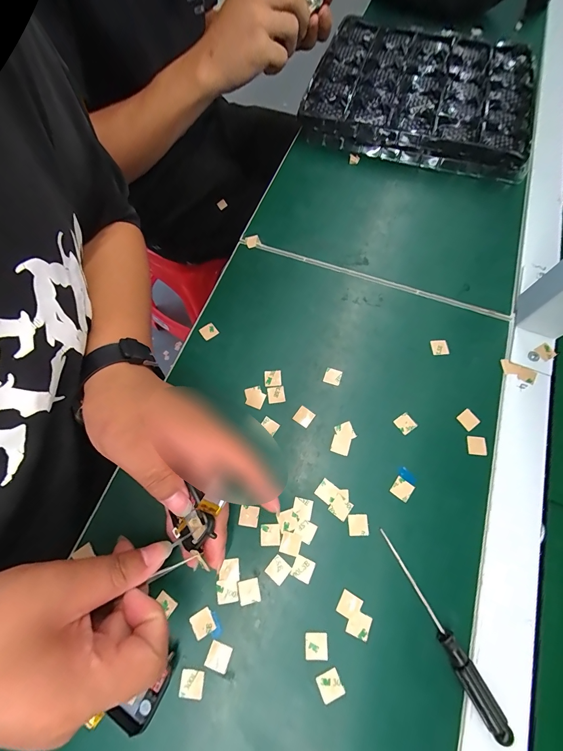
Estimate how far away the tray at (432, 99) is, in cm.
43.9
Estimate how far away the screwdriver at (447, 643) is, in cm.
22.1
